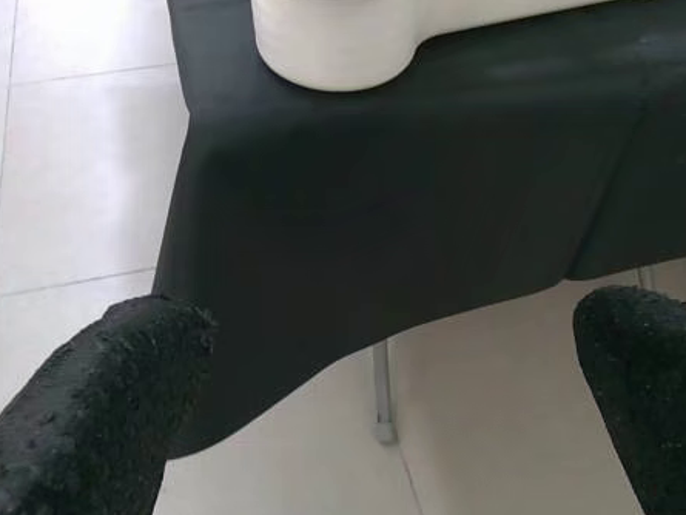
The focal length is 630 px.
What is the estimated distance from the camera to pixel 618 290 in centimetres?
9.4

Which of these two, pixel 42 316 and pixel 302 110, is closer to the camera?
pixel 302 110

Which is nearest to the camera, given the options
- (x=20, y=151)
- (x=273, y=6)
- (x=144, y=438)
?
(x=144, y=438)

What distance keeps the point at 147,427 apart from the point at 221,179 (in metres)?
0.206

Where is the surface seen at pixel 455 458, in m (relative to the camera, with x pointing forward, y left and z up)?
(0.845, -0.152, -0.273)

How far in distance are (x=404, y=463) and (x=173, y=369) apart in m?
0.802

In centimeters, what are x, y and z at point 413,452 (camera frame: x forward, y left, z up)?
(84.6, -9.6, -26.5)

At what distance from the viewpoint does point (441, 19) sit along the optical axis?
26.1 centimetres

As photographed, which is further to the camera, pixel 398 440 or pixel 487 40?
pixel 398 440

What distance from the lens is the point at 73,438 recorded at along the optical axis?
6.2 centimetres

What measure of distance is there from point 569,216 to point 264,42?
7.63 inches

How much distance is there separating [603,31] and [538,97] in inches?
1.96

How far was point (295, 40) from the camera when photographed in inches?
9.47

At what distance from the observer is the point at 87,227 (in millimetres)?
1020

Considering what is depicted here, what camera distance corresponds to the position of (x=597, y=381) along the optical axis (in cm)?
9.6

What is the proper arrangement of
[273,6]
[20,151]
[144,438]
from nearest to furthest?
[144,438], [273,6], [20,151]

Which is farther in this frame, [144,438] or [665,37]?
[665,37]

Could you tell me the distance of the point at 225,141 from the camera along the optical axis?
0.853 feet

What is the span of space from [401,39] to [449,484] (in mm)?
706

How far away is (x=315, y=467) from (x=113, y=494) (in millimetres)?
798

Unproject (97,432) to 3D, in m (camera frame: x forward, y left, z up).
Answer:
(0.065, 0.026, -0.018)

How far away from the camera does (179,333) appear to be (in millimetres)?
90

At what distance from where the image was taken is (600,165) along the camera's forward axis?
0.318 m
